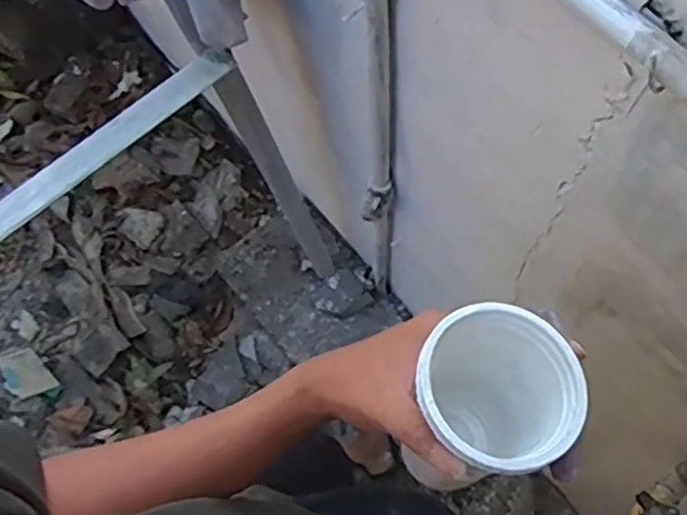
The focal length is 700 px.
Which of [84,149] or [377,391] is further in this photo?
[84,149]

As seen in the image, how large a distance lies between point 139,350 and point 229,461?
1.35 metres

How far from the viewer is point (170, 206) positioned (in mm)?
1830

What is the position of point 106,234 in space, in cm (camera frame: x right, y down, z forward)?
(-58.8, -5.8, 183.9)

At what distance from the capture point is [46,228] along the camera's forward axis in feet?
6.16

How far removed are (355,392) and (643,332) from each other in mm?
391

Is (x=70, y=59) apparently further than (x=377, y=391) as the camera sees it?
Yes

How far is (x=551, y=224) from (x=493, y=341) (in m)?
0.32

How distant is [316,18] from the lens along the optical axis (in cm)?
83.2

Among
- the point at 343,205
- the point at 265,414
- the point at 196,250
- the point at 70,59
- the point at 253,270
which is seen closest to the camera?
the point at 265,414

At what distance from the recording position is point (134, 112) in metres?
0.80

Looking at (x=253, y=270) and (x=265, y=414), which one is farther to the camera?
(x=253, y=270)

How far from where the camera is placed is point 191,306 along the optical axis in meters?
1.74

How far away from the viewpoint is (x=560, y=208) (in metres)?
0.62

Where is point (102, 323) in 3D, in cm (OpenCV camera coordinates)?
(-56.9, 15.7, 174.3)

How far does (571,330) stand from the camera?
795mm

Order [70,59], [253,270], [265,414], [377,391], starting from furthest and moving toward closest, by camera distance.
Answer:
[70,59] → [253,270] → [265,414] → [377,391]

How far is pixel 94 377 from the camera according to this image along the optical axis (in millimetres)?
1710

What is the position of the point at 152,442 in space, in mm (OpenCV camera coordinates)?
(-118, 116, 452)

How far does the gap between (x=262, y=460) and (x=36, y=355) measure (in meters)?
1.50

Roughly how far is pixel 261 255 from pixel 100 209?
52.9cm

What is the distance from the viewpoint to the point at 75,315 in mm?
1782

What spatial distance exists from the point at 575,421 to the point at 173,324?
4.850 feet
